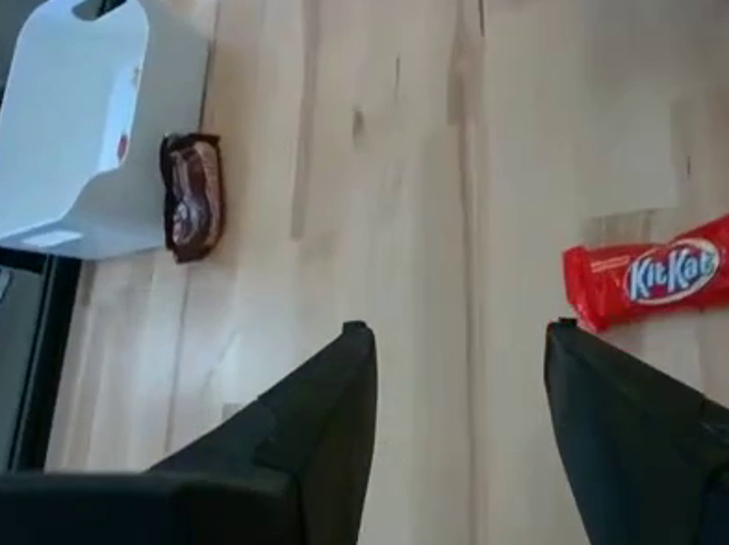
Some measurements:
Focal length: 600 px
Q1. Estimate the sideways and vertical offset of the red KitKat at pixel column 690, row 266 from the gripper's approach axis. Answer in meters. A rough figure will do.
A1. The gripper should go 0.10 m to the right and 0.03 m down.

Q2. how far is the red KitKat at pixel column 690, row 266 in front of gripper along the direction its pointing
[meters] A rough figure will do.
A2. Still 0.11 m.

